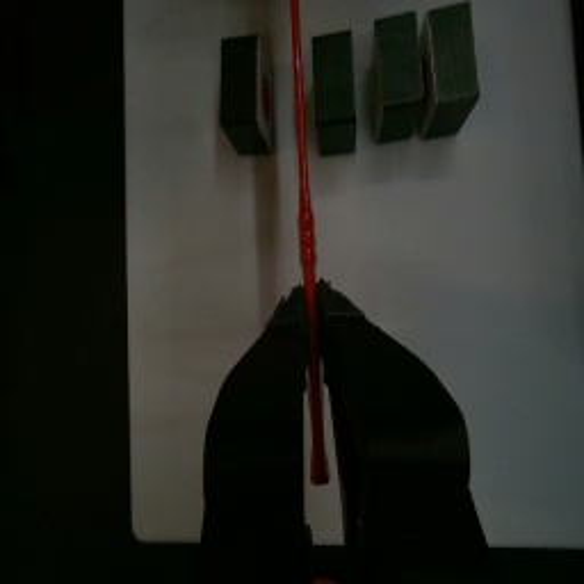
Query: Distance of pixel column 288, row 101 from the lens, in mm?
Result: 201 mm.
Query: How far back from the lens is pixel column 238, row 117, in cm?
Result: 16.6 cm.
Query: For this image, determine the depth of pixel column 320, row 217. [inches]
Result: 7.6 in.
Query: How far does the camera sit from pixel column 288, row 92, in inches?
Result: 7.9 in.
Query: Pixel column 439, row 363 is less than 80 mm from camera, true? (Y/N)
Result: N.
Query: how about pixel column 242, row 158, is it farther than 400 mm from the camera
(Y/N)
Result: N.
